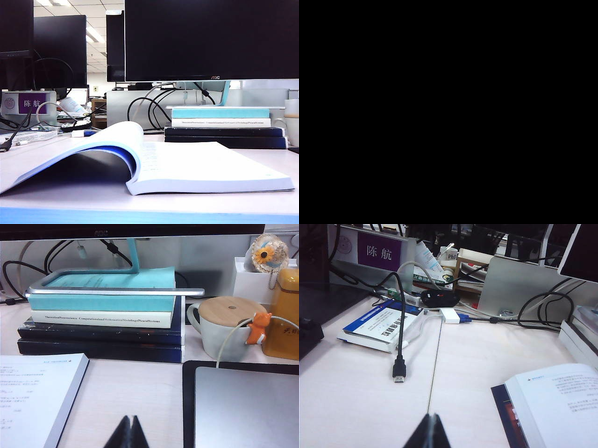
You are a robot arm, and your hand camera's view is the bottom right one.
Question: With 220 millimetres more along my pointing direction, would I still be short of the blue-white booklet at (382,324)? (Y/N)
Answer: Y

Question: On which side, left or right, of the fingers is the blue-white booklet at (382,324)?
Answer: The blue-white booklet at (382,324)? left.

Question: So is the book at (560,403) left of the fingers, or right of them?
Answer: Right.

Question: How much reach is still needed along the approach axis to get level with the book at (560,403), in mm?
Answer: 144 millimetres forward.

